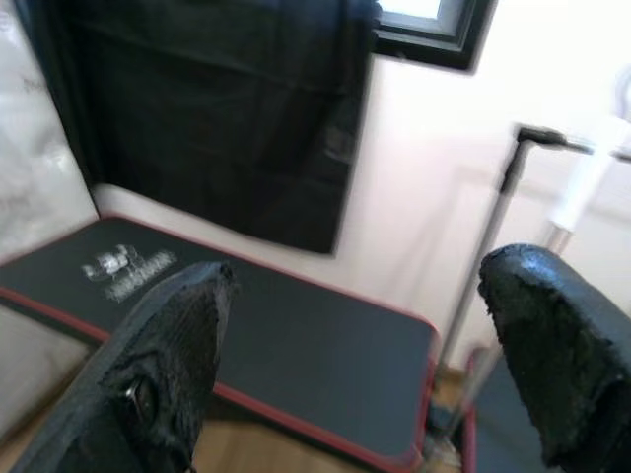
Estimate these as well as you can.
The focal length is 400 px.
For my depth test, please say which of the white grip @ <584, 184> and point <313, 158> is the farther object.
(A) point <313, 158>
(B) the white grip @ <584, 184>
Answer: A
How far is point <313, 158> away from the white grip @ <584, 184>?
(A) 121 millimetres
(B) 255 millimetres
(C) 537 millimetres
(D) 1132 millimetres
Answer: C
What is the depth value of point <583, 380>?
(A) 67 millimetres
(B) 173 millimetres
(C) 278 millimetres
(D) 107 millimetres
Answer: A
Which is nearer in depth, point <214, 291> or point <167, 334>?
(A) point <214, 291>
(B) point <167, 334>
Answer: B
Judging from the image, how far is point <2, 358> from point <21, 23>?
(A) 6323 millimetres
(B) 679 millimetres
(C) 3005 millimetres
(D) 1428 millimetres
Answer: B
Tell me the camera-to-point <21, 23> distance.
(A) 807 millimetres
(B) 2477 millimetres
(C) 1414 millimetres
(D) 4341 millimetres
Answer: A
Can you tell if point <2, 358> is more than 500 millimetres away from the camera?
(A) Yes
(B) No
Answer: A
